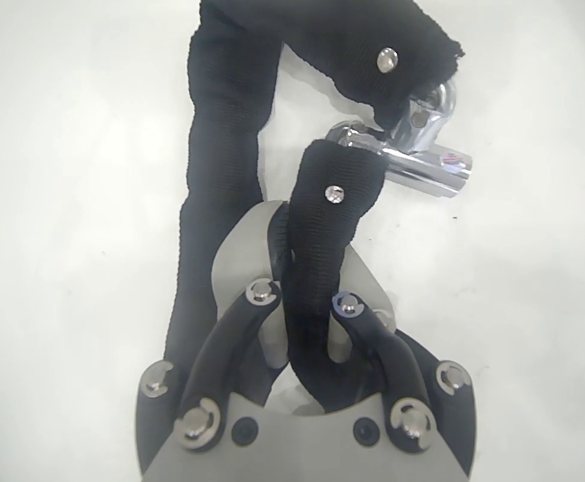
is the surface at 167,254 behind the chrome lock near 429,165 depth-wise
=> Yes.
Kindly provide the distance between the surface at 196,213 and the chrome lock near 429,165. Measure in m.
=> Approximately 0.095 m.
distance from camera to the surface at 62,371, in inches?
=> Approximately 7.0 in.
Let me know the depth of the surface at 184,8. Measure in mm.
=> Approximately 123 mm.
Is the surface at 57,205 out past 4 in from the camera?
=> Yes.
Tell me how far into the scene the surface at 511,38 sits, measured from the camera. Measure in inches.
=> Approximately 4.1 in.
